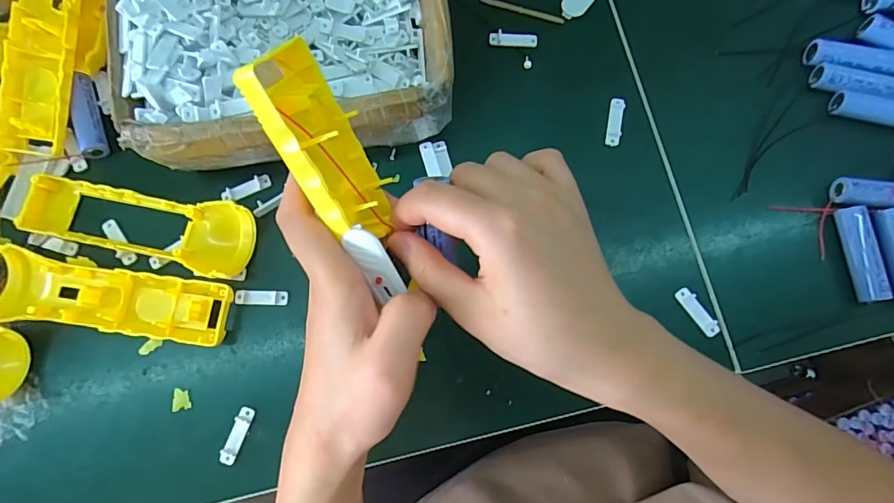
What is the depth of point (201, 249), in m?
0.326
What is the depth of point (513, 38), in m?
0.364
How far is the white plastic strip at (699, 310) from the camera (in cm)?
32.6
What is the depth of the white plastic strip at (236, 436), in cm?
31.6
